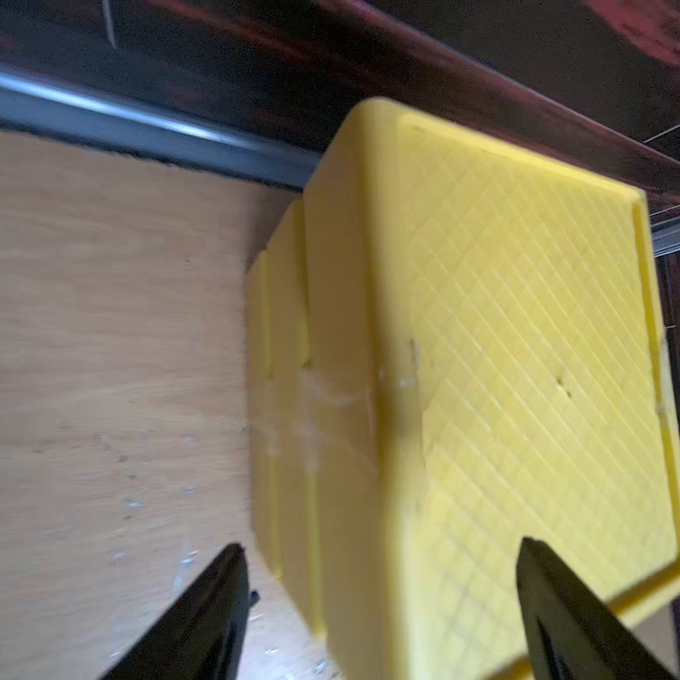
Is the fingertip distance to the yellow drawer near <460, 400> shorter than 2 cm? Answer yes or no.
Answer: no
